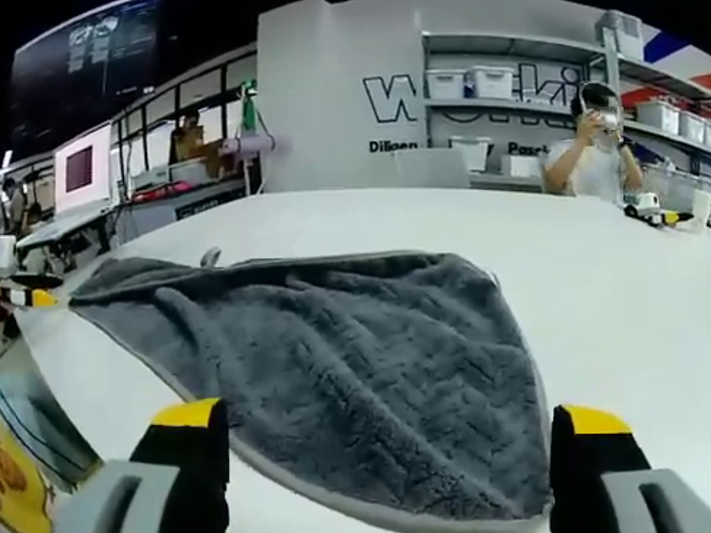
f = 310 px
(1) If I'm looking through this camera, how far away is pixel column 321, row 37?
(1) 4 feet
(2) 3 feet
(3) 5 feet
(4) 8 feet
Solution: 4
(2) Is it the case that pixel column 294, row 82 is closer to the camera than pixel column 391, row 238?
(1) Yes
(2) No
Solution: 2
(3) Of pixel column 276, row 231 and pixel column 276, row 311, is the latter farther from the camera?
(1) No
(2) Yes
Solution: 1
